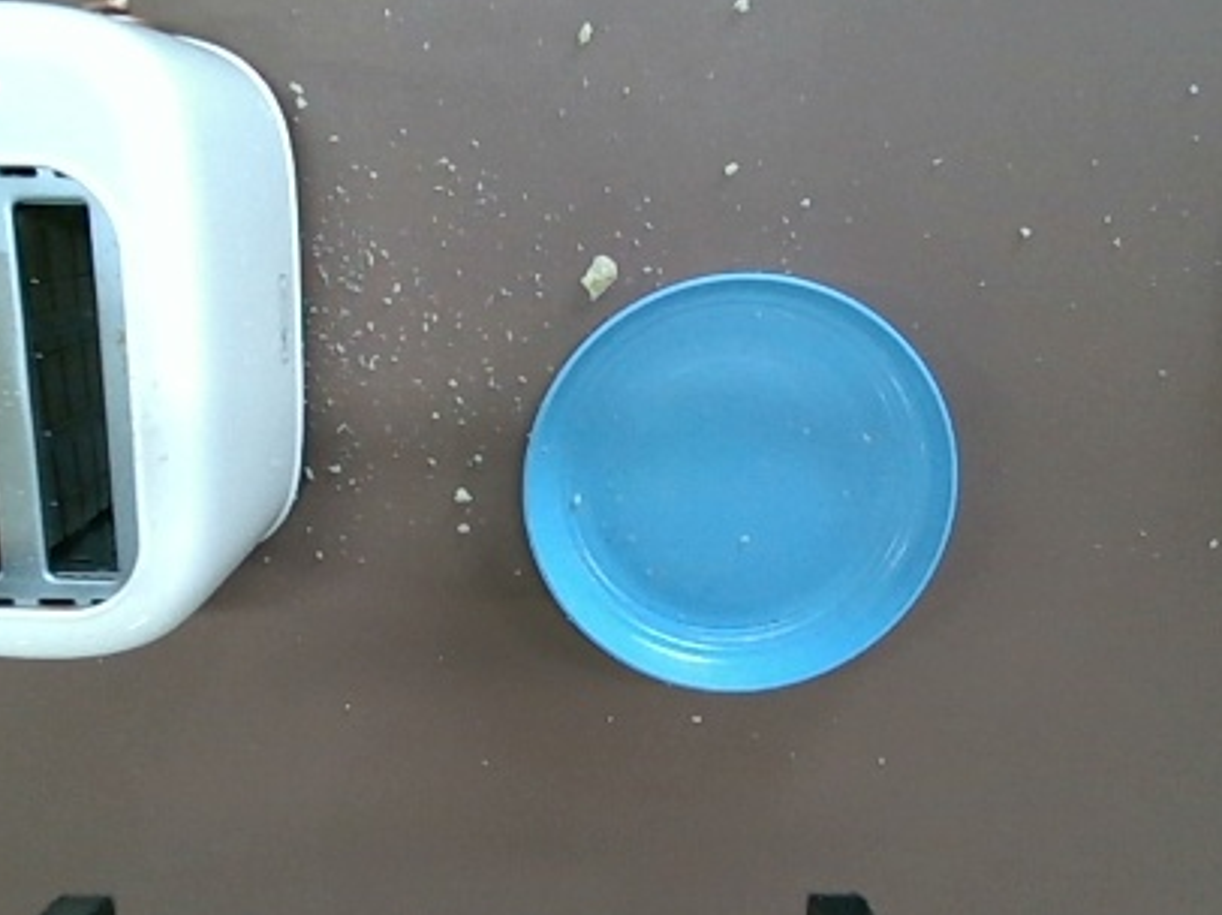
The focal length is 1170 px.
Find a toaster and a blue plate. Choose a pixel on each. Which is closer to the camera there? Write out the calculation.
Toaster: at (103, 151), depth ≈ 36.7 cm
Blue plate: at (741, 474), depth ≈ 54.7 cm
Compare the depths: 36.7 < 54.7
Closer: toaster
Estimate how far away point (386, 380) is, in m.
0.545
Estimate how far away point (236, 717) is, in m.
0.590
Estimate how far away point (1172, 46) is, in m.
0.502
